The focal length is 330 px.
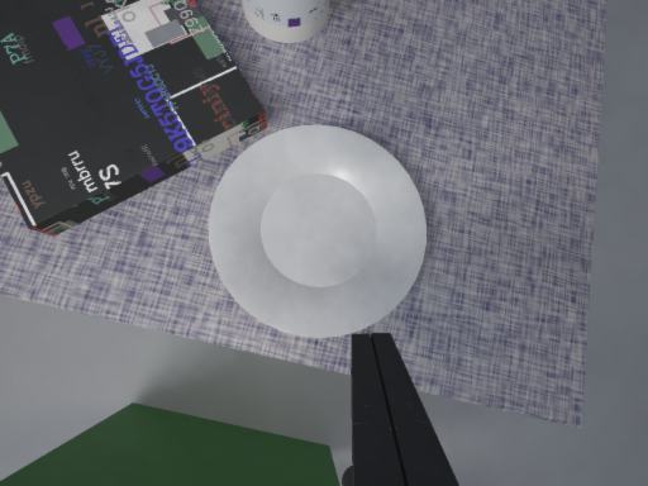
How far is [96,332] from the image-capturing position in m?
1.046

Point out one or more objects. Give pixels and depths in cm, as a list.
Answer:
- box (110, 103): 20.9 cm
- plate (317, 230): 22.6 cm

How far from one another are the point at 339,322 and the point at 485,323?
0.339ft

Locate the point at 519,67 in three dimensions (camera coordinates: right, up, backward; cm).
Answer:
(15.9, 14.3, -27.2)

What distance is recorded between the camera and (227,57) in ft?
0.732

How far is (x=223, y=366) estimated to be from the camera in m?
1.061

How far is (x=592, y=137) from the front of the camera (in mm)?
266

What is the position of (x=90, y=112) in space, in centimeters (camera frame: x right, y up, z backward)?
(-14.5, 8.1, -20.7)

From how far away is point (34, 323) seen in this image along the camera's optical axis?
103.4cm

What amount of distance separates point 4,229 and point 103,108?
99 millimetres

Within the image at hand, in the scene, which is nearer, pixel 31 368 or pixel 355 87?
pixel 355 87

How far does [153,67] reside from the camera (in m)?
0.217

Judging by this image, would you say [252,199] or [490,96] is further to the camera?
[490,96]

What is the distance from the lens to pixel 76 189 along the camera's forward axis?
0.647 feet

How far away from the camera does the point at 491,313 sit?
230mm

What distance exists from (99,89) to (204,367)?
1.005 meters

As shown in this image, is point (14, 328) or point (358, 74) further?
point (14, 328)

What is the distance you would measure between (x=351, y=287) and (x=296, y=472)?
81.4 centimetres
